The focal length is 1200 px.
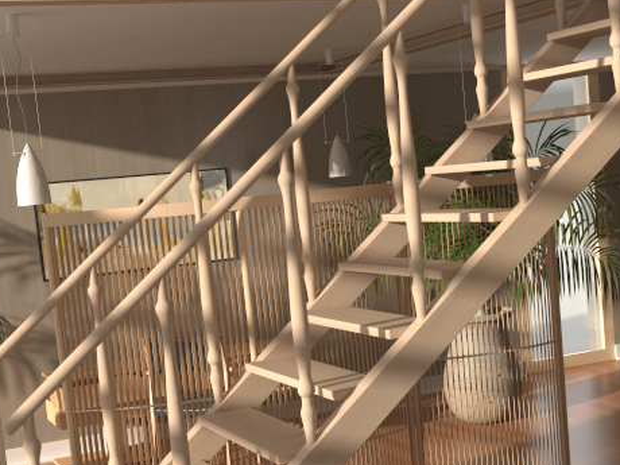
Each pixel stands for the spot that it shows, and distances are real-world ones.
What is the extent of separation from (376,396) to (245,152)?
4.80 metres

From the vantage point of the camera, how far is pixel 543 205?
398 cm

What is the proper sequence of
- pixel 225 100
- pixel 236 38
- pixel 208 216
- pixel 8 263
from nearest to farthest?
pixel 208 216
pixel 236 38
pixel 8 263
pixel 225 100

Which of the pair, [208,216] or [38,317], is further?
[38,317]

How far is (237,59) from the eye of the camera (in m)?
7.87

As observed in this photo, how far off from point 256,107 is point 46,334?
211 cm

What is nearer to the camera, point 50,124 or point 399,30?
point 399,30

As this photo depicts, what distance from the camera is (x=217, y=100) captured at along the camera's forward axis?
8304 millimetres

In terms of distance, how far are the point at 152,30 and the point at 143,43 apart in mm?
534

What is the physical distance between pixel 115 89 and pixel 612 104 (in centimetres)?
459

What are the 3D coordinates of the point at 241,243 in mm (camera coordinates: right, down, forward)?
(-265, 45, 4734)

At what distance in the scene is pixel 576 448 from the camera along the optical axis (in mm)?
6797

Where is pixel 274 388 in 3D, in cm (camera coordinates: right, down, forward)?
(-14, 61, 461)

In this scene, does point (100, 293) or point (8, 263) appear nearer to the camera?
point (100, 293)

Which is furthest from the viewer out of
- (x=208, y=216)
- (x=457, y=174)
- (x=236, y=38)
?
(x=236, y=38)

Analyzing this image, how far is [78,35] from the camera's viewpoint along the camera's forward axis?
606 cm

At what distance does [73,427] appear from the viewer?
15.6 ft

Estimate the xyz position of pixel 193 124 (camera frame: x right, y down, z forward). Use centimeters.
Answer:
(-78, -72, 824)

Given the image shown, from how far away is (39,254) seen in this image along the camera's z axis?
7.86 meters

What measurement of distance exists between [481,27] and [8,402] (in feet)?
14.2

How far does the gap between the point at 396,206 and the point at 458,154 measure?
34 centimetres

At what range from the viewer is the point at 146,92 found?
812cm

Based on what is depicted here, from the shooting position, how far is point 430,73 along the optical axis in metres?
8.93
